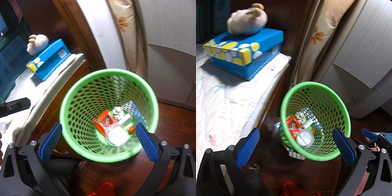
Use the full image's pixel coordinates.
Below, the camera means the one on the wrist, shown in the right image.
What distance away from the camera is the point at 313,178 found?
1.777 ft

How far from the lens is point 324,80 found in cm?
63.5

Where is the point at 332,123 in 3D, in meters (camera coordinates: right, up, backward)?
(0.175, -0.116, -0.391)

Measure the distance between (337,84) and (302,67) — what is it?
0.312 m

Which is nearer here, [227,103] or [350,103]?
[227,103]

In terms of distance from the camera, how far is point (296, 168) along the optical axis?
57.9cm

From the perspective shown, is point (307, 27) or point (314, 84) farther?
point (314, 84)

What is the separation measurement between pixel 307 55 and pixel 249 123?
0.610 m

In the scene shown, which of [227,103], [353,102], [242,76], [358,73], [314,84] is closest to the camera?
[227,103]

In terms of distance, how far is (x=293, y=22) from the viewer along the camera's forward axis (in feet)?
0.689

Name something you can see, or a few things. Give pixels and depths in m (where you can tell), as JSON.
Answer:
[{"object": "white bed cover", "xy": [212, 97]}, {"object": "green mesh wastebasket", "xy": [326, 93]}, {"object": "white cabinet", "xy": [371, 52]}, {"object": "clear plastic cup", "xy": [305, 137]}, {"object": "plush toy", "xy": [247, 19]}, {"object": "red wrapper", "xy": [293, 125], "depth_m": 0.441}]

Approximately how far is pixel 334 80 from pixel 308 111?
0.316m

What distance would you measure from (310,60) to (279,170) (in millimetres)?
872

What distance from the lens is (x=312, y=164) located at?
0.615 metres

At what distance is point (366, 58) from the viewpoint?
0.379 meters

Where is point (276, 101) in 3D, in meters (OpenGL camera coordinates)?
(-0.071, -0.013, -0.371)

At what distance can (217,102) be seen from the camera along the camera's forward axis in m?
0.160

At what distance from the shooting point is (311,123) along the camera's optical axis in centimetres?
50.7
